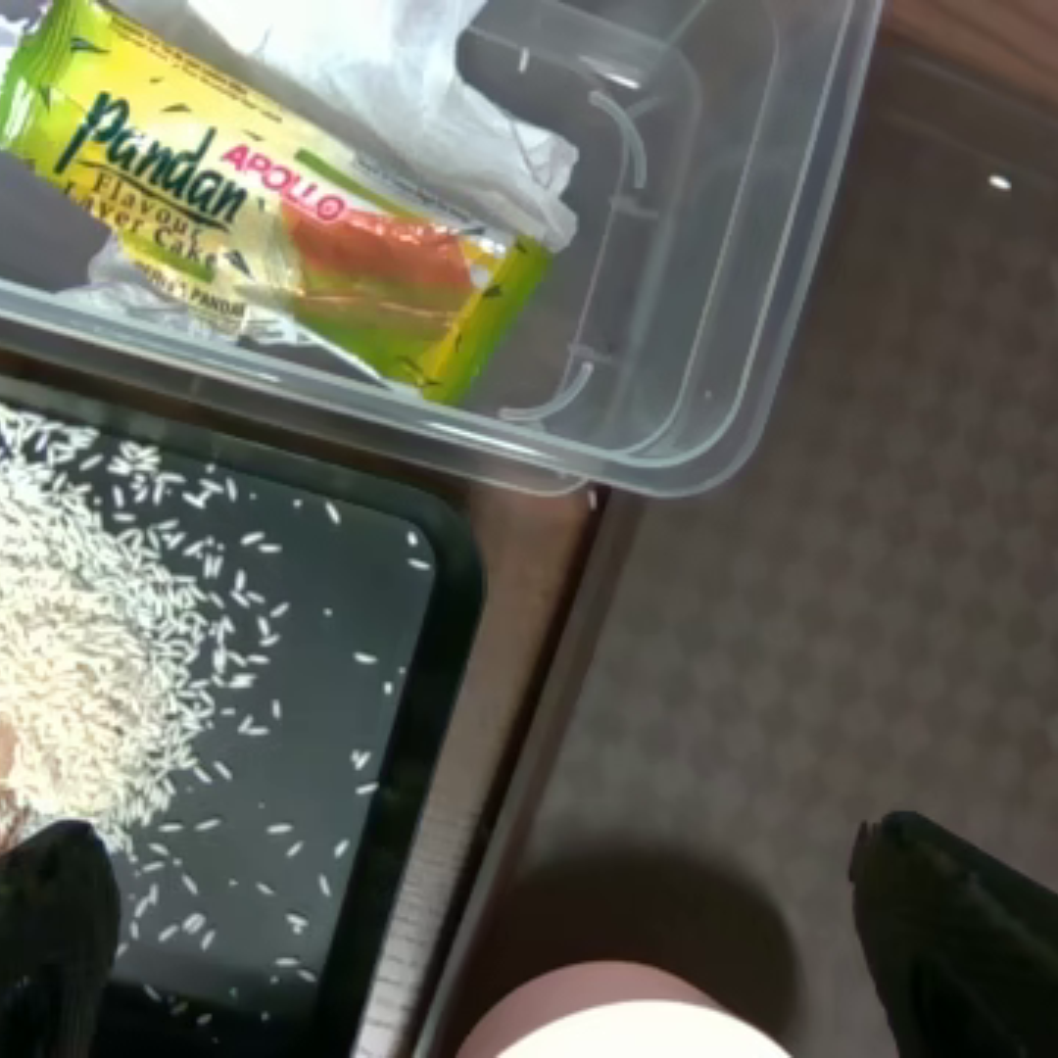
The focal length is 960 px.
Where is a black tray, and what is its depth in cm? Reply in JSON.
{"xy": [389, 606], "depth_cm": 28.9}
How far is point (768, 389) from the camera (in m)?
0.192
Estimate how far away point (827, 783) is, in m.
0.308
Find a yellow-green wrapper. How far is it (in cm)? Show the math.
Location: (265, 221)
Opposite edges: (7, 80), (493, 349)
Size in the image = sqrt((493 - 7)**2 + (349 - 80)**2) = 555 px
Actual size ~ 13.3 cm
Distance = focal length * actual size / size in the image = 960 * 13.3 / 555 = 23.0 cm
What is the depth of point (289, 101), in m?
0.245
